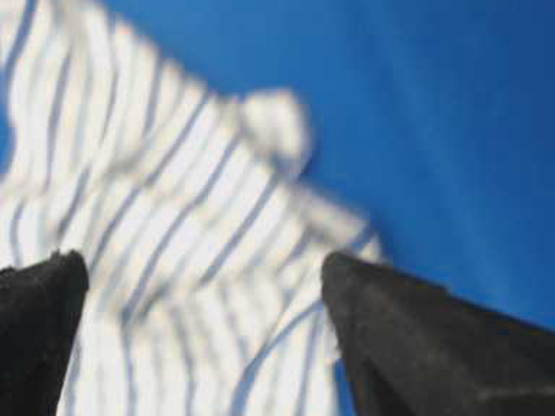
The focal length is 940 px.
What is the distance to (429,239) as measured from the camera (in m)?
0.454

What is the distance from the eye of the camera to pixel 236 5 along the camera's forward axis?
0.477 meters

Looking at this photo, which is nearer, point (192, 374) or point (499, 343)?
point (499, 343)

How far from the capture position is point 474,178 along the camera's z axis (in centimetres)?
46.4

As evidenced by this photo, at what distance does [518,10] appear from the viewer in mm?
493

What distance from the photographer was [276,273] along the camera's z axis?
1.436 ft

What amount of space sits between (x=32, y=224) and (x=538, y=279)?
0.238m

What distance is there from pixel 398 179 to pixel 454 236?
3.8 cm

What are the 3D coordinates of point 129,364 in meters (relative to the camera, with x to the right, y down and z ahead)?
(-0.066, 0.070, 0.417)

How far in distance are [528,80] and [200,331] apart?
0.208 meters

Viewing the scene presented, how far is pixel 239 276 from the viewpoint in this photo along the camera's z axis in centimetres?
43.4

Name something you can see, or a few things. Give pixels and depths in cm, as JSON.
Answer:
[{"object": "towel", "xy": [166, 308], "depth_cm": 42.5}]

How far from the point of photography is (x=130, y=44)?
0.459 meters

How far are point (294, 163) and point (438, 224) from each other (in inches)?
2.95

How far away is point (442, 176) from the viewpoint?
46.3cm

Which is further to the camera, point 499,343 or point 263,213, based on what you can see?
point 263,213

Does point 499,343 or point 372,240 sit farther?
point 372,240

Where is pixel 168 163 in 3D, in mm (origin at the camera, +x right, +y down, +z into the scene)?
(-52, -21, 444)
